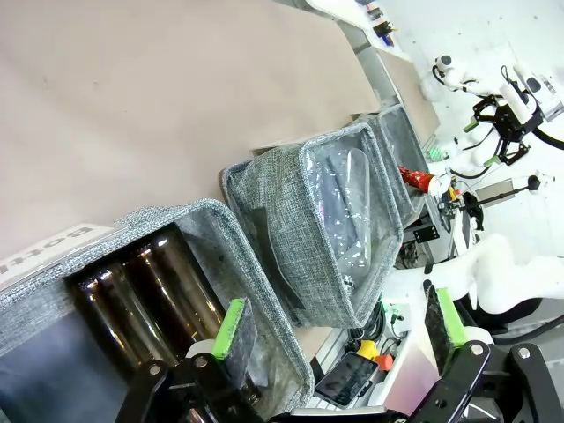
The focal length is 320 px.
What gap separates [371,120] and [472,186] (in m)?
2.13

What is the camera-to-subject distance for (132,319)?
200 millimetres

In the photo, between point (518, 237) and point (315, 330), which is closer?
point (315, 330)

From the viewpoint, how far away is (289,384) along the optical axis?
29.8 cm

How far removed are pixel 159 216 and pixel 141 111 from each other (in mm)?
158

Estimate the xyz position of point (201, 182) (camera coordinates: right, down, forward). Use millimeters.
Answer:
(-90, -37, 347)

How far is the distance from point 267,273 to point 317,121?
34.4 centimetres

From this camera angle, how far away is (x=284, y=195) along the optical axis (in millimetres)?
315

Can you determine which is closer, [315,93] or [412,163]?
[315,93]

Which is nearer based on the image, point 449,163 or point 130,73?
point 130,73

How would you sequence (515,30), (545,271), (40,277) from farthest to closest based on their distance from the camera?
(515,30), (545,271), (40,277)

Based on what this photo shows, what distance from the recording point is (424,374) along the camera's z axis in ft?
2.76

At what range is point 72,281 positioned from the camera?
0.624 feet

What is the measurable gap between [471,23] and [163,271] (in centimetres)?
327.4

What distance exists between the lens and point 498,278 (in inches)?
25.08

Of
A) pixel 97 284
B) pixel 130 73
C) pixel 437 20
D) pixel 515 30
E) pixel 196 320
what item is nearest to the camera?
pixel 97 284

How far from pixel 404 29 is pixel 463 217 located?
1949 millimetres

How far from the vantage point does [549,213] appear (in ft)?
7.98

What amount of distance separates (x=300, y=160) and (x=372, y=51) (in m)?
1.49

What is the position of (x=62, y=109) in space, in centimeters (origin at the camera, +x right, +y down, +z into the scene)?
(-20.5, -9.9, 23.6)

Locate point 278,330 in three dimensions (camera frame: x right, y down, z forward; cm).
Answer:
(-0.4, 10.9, 29.2)

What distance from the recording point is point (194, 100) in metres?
0.36

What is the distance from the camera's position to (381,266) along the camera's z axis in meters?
0.47
